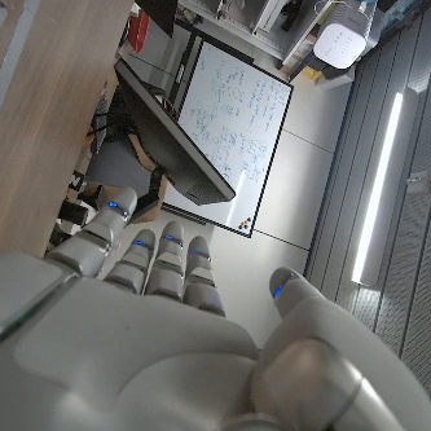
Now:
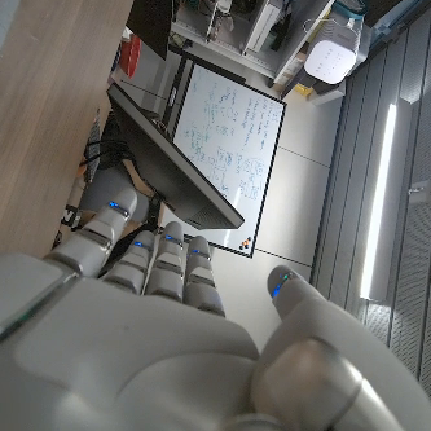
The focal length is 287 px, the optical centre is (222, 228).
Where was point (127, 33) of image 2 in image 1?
[135, 8]
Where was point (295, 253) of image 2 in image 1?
[294, 235]
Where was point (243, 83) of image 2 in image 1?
[252, 63]
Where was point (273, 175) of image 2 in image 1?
[276, 158]
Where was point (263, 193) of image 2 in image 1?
[265, 175]
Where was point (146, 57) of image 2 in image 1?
[154, 33]
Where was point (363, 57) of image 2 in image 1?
[373, 43]
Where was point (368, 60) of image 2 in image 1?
[379, 46]
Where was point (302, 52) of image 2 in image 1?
[312, 34]
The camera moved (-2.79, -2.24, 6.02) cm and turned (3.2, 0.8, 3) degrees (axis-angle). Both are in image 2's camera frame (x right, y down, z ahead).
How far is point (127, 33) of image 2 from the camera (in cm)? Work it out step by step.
Match in image 1: (135, 8)
Lens distortion: small, but non-square pixels can throw off triangulation
Depth ≈ 104.7 cm
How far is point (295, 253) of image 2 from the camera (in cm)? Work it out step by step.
Match in image 1: (294, 235)
Lens distortion: small
With the camera's turn undone = (294, 235) rotated by (-3.2, -0.8, -3) degrees = (291, 247)
Parallax in y = 247 - 253 = -6 px, too small to triangulate
Depth ≈ 262.0 cm
